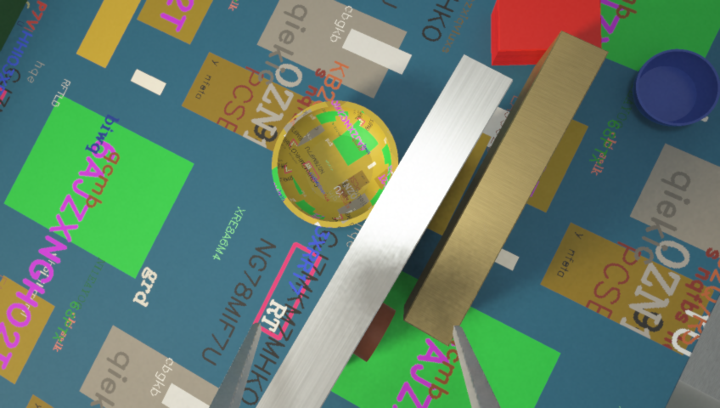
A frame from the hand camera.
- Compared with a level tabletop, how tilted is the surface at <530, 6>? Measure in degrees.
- 0 degrees
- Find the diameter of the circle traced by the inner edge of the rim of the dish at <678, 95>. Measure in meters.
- 0.057 metres
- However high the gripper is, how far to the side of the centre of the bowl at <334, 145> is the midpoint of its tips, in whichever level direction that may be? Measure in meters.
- 0.101 metres
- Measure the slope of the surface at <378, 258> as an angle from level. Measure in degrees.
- 0 degrees
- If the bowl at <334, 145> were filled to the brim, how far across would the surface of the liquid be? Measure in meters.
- 0.094 metres
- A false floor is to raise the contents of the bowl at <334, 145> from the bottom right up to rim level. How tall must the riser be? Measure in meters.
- 0.026 metres
